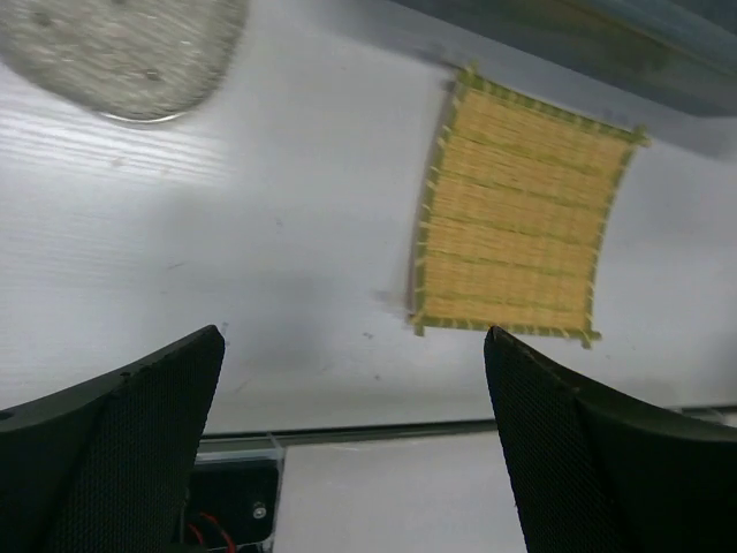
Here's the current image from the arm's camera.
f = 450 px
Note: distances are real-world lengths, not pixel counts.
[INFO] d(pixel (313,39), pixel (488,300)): 10.3 inches
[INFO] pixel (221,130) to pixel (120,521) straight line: 10.8 inches
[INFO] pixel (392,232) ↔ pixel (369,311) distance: 2.7 inches
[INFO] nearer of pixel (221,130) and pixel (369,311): Pixel (221,130)
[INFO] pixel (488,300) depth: 16.5 inches
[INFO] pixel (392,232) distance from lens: 14.8 inches
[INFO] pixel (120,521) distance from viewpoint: 3.5 inches
